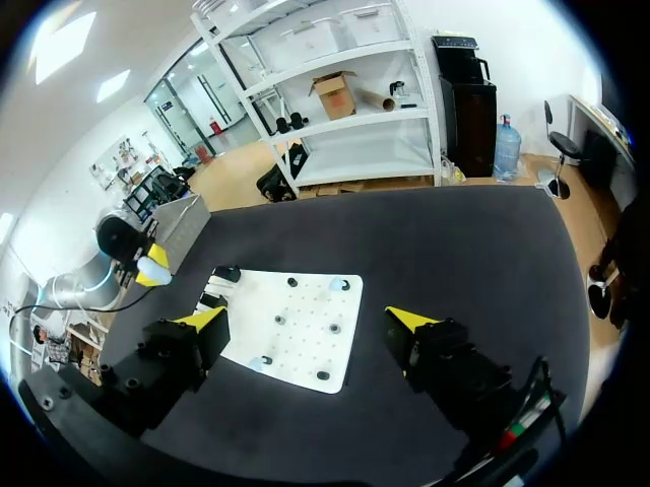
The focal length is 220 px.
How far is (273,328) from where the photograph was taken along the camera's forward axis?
0.916ft

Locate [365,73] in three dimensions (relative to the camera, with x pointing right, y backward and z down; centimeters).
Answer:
(38.2, -119.4, -118.6)

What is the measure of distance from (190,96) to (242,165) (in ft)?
6.521

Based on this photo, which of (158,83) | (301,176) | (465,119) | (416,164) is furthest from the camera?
(158,83)

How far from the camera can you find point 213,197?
100.10 inches

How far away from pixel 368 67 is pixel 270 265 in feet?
5.136

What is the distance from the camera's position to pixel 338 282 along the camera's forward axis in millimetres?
290

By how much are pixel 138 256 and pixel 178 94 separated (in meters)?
4.367

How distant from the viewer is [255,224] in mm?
465

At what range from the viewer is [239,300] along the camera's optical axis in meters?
0.335

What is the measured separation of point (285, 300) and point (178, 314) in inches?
10.42

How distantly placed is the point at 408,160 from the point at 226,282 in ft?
4.677

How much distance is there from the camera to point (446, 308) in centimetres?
21.2

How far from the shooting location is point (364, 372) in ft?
0.667

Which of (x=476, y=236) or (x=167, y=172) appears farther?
(x=167, y=172)

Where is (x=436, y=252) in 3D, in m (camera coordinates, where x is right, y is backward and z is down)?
(0.173, -0.265, 0.022)

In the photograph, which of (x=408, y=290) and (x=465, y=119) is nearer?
(x=408, y=290)

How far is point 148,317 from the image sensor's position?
1.321 feet

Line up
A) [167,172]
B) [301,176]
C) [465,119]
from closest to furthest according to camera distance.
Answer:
1. [465,119]
2. [301,176]
3. [167,172]

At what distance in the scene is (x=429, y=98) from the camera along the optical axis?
33.52 inches

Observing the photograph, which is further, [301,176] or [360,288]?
[301,176]

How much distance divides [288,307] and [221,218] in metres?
0.366

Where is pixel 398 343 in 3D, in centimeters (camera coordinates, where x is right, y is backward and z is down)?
(4.2, -8.9, 5.2)
